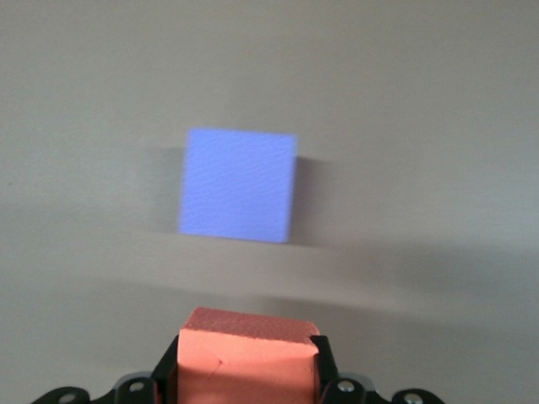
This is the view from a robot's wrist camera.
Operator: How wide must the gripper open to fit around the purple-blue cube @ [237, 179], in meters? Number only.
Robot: 0.061
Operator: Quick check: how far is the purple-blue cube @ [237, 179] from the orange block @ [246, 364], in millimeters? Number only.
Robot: 104
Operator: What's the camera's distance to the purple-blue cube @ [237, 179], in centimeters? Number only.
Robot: 20.1
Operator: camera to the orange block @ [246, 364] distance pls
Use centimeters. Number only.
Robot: 13.2
